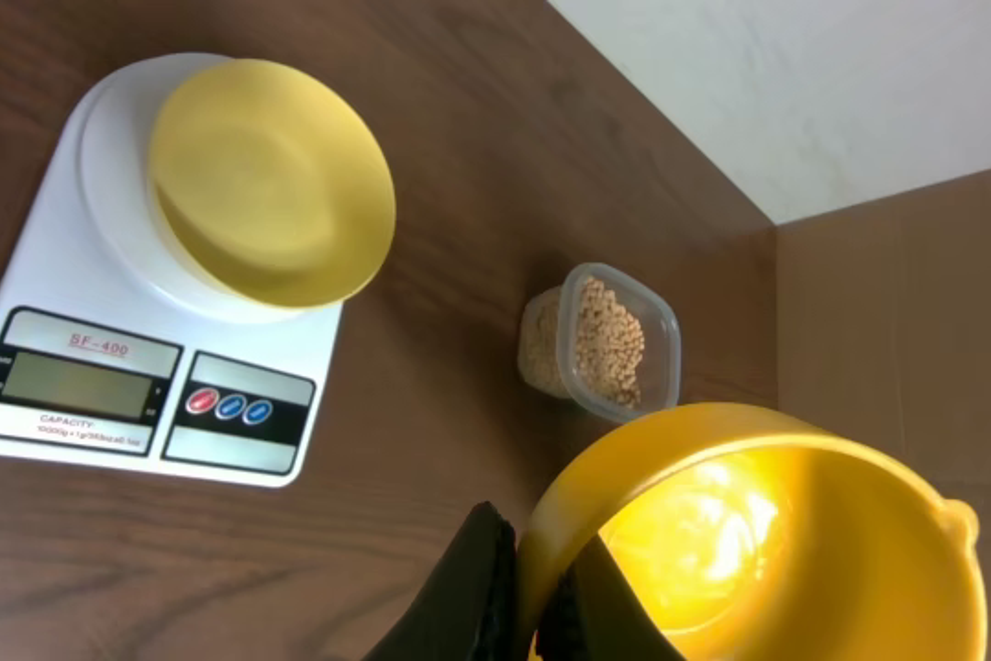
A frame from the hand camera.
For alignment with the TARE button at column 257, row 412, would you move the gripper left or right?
left
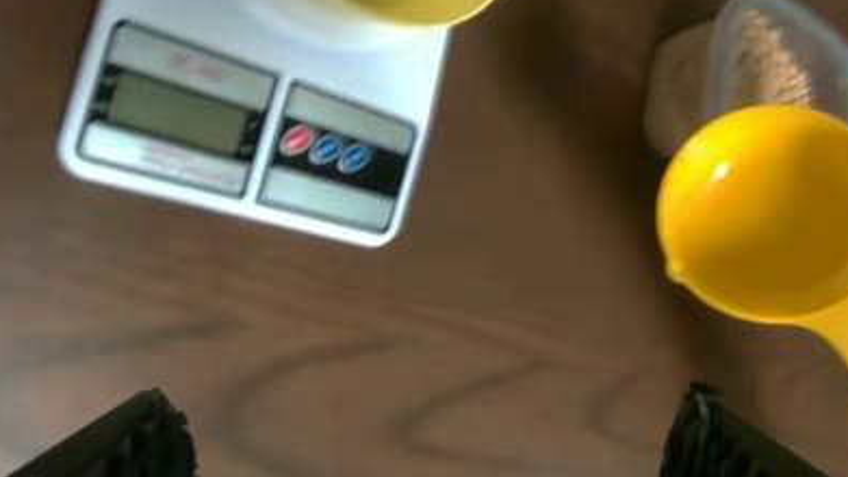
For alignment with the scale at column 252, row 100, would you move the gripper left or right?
left
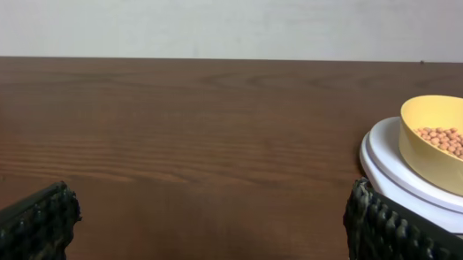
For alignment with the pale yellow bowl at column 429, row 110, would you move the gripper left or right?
right
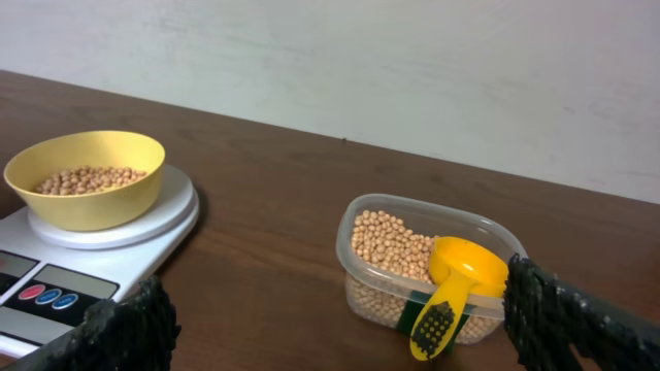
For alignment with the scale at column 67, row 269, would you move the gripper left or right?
left
